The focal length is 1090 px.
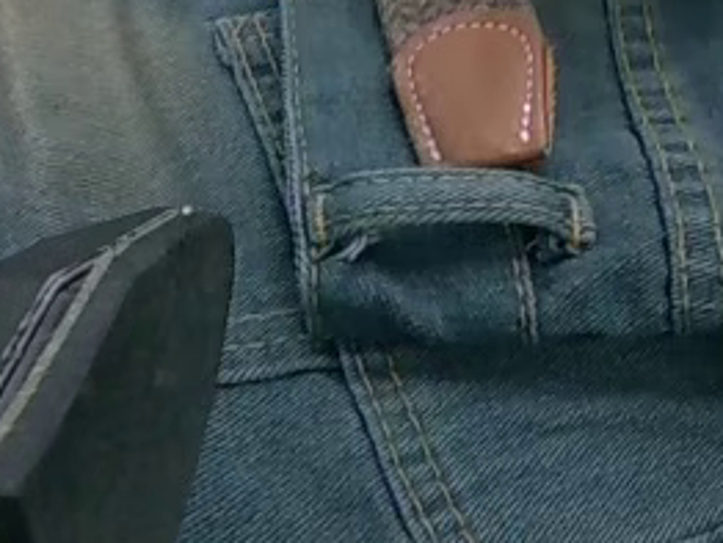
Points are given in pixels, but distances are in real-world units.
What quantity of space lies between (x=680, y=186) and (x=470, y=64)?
52 mm

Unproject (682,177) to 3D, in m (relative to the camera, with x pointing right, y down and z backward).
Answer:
(0.068, -0.020, -0.223)

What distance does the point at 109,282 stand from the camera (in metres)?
0.078

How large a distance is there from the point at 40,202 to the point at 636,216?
0.122 m

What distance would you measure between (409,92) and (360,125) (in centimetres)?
1.3

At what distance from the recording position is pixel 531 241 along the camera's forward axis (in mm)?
211

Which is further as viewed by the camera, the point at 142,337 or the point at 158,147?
the point at 158,147

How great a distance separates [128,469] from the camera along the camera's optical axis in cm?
7.8

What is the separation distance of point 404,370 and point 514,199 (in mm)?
39

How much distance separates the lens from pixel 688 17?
249 mm

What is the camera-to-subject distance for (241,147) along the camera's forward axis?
0.240 meters

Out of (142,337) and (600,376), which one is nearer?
(142,337)

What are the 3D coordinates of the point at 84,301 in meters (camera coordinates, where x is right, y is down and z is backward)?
(-0.018, 0.002, -0.077)

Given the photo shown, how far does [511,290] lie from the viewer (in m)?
0.210

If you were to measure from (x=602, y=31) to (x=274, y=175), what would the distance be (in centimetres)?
8.3

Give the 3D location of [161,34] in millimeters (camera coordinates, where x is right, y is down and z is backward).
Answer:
(-46, -56, -260)

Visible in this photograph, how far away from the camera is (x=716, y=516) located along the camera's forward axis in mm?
194

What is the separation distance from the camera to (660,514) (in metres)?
0.195

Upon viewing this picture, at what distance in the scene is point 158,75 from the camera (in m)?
0.253

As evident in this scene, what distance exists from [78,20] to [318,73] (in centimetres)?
6.1
